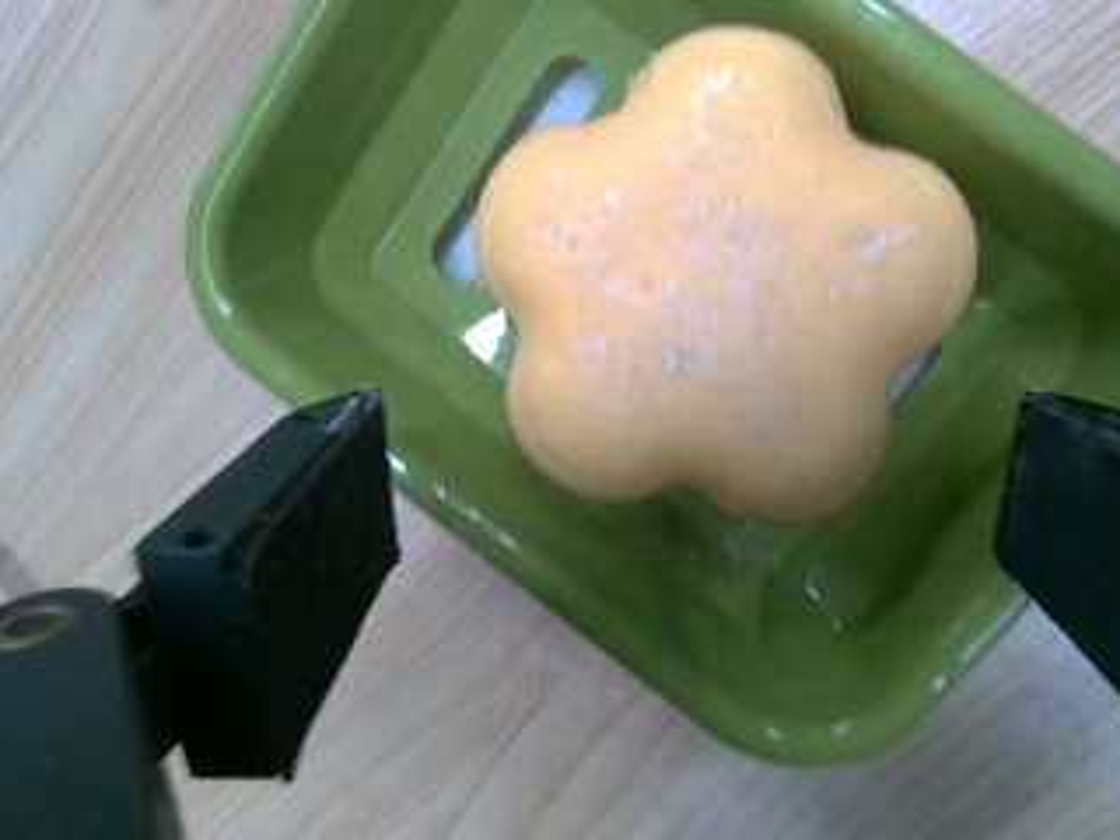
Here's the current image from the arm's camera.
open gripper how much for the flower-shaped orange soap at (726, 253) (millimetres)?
52 millimetres
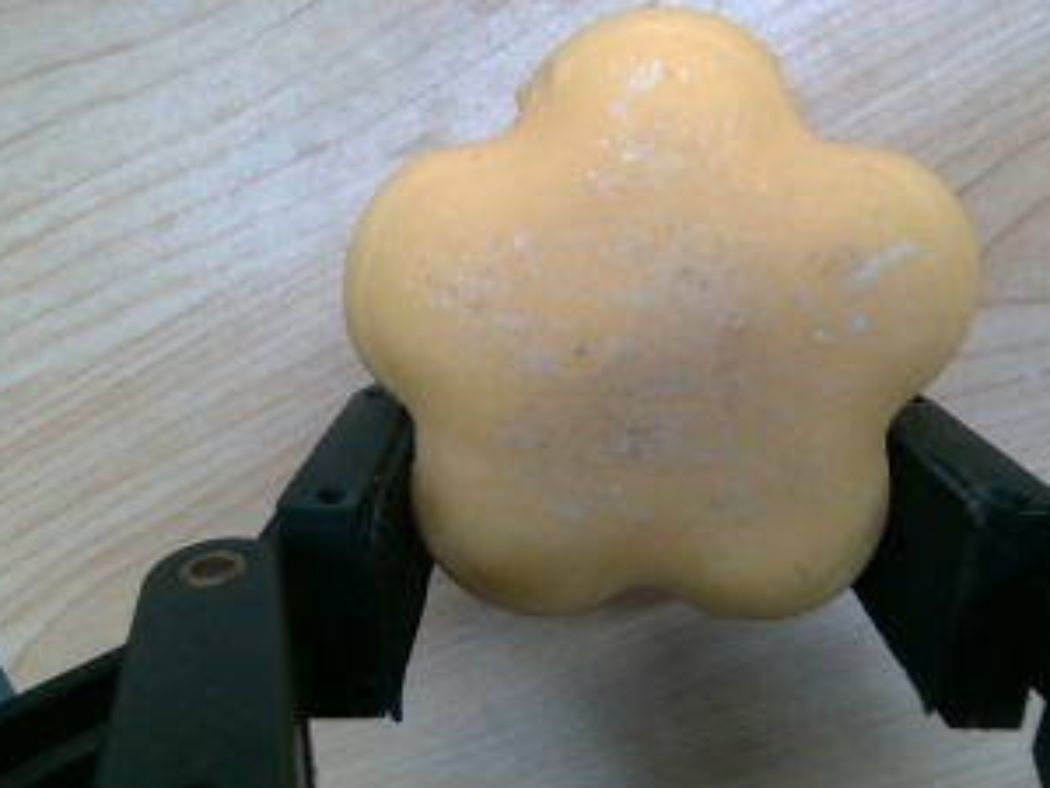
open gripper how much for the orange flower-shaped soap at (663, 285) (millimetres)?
59 millimetres
